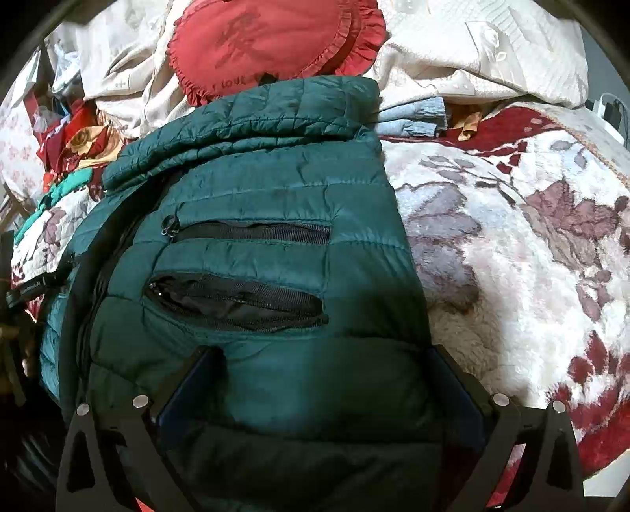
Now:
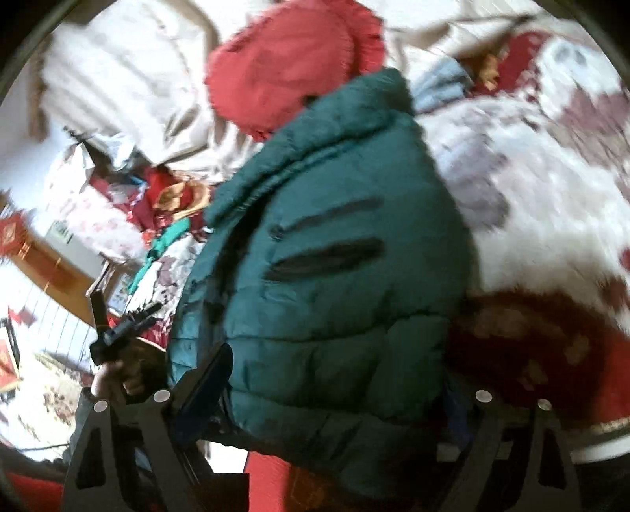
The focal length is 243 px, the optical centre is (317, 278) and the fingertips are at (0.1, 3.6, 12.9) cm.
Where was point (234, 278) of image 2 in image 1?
[108, 273]
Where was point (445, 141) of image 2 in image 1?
[408, 179]
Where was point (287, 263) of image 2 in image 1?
[173, 283]
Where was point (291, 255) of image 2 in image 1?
[181, 272]
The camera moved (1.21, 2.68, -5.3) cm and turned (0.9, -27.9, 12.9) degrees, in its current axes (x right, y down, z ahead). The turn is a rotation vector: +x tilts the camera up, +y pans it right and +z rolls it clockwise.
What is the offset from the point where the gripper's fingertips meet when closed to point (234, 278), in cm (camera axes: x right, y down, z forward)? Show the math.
Same point in image 1: (108, 273)
Lens distortion: too large to triangulate
Estimated depth ~ 25.4 cm
Right of the camera ~ -9.0 cm
Down from the camera ~ 0.0 cm
From the fingertips = (right, down, depth) - fingertips = (-9.0, 0.0, 25.4) - (0.1, 3.6, 12.9) = (-9.1, -3.6, 12.5) cm
If I closed now, would that point be between the fingertips? no
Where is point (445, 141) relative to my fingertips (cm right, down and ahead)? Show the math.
Same point in image 1: (408, 179)
Lens distortion: too large to triangulate
Estimated depth ~ 19.1 cm
Right of the camera ~ 12.8 cm
Down from the camera ~ -13.7 cm
From the fingertips = (right, down, depth) - fingertips = (12.8, -13.7, 19.1) - (0.1, 3.6, 12.9) = (12.7, -17.3, 6.2) cm
If I closed now, would that point be between the fingertips? no
